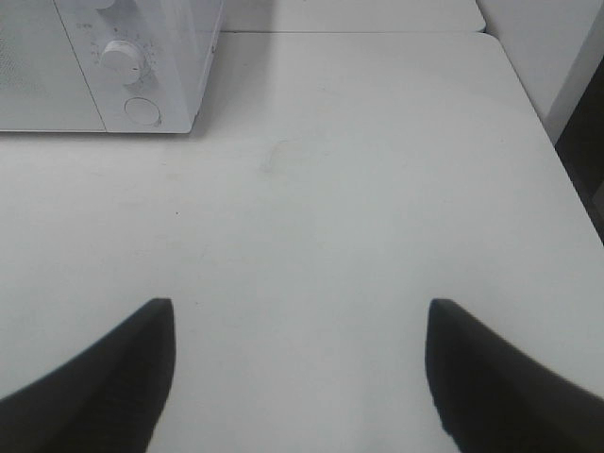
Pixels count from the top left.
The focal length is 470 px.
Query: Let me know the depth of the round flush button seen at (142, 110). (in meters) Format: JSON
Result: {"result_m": 0.494}
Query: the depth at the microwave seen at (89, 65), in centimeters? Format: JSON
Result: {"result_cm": 45.5}
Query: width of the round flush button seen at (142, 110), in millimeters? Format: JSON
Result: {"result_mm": 35}
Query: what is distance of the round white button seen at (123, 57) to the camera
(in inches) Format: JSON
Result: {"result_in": 16.9}
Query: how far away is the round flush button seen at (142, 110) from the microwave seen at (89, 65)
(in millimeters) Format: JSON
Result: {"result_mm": 64}
